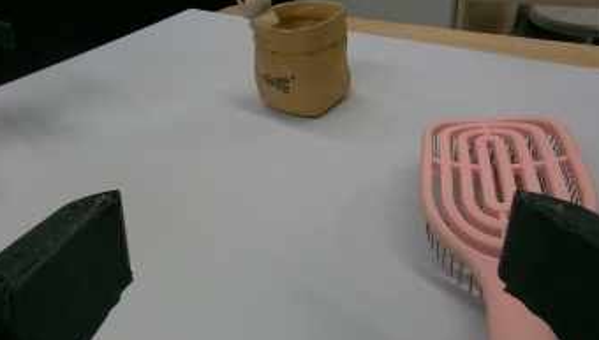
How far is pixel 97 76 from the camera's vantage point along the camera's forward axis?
490 mm

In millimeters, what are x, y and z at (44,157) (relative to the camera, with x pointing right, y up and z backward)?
(-237, 12, -341)

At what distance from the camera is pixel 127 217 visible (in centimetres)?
25.9

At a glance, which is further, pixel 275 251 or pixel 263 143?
pixel 263 143

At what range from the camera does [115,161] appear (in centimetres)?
31.9

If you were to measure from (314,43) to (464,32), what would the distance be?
0.900 feet

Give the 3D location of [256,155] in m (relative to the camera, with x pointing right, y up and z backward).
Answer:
(-0.034, 0.011, -0.296)

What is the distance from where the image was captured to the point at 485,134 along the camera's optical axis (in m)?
0.225

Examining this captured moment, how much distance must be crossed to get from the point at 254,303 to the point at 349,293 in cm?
4.8

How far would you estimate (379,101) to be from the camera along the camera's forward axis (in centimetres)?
33.6

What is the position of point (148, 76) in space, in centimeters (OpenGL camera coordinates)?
(-18.6, 11.5, -46.4)

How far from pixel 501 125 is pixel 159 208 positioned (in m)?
0.225

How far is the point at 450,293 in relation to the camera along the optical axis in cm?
18.3

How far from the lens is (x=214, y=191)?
269 mm

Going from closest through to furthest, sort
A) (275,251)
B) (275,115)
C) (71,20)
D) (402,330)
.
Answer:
(402,330) < (275,251) < (275,115) < (71,20)

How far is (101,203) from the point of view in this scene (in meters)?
0.077

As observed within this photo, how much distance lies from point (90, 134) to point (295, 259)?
0.267 meters

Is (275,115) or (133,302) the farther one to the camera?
(275,115)

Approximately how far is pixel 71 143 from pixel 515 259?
384 mm

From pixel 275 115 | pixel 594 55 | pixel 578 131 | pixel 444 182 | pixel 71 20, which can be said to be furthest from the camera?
pixel 71 20

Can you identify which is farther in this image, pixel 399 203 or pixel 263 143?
pixel 263 143

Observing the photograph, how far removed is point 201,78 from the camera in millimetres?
433

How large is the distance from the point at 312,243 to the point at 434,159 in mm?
81
